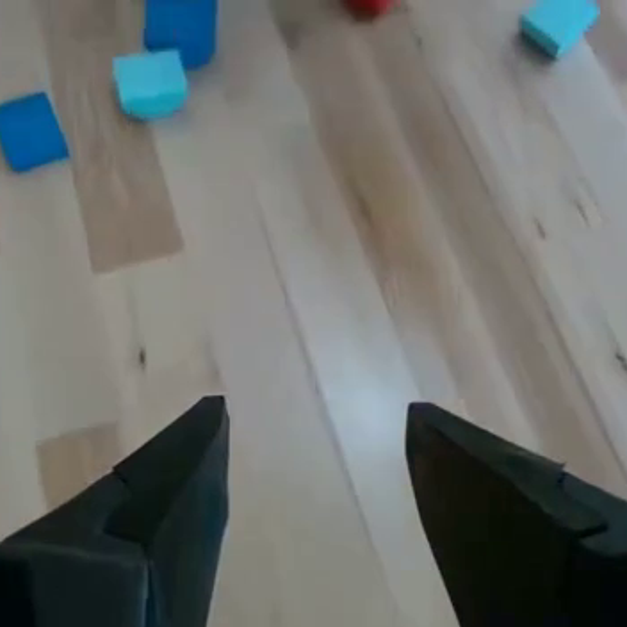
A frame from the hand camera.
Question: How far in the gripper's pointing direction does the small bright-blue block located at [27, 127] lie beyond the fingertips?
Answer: 21.6 cm

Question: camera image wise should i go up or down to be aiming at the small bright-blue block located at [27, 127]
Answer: Up

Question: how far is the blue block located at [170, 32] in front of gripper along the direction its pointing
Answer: 25.2 cm

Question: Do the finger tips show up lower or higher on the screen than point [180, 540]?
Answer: Higher

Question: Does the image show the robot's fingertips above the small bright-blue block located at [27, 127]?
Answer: No

